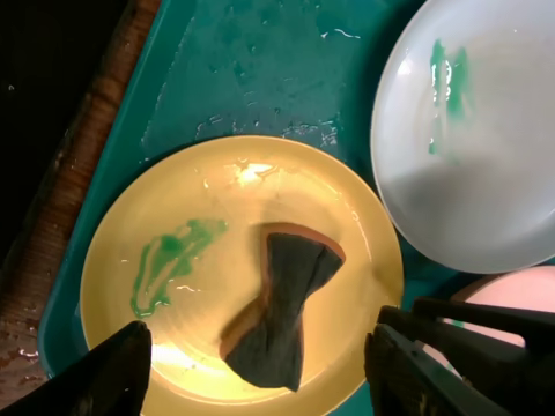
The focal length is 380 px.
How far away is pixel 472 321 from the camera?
0.202 m

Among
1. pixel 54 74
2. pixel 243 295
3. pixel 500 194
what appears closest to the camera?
pixel 54 74

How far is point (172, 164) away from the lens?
20.2 centimetres

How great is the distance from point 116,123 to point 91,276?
0.085 meters

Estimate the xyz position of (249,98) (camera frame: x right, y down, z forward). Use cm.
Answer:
(-1.7, -6.3, 21.7)

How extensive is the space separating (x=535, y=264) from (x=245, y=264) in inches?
7.63

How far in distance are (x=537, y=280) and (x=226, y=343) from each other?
21.8 centimetres

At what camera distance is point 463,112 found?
240mm

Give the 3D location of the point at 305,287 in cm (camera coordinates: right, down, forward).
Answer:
(1.5, 4.4, 20.8)

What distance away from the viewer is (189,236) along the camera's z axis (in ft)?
0.723

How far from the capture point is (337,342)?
25.4 cm

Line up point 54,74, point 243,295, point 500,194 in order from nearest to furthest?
1. point 54,74
2. point 243,295
3. point 500,194

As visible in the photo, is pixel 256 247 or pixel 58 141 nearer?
pixel 58 141

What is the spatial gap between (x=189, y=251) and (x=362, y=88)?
0.472 feet

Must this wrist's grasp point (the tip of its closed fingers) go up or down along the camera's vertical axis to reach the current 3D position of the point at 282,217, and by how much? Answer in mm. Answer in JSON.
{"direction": "up", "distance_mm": 28}

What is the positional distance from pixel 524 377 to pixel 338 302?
11.8 centimetres

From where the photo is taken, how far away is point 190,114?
21.1 cm

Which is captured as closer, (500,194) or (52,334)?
(52,334)

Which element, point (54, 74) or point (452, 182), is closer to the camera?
point (54, 74)

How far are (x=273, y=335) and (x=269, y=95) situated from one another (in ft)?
0.454

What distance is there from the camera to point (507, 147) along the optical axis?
253mm

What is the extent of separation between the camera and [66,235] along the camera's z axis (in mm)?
207

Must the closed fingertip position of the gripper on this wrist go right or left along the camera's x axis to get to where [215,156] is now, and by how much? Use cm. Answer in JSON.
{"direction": "left", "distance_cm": 3.0}

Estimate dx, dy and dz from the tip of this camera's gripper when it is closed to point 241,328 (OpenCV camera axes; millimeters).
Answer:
(-17, 40, 133)

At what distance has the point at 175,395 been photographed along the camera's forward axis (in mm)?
233

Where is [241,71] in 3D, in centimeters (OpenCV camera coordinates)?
(-2.1, -7.8, 21.4)

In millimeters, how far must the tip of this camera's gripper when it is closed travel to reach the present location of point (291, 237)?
113
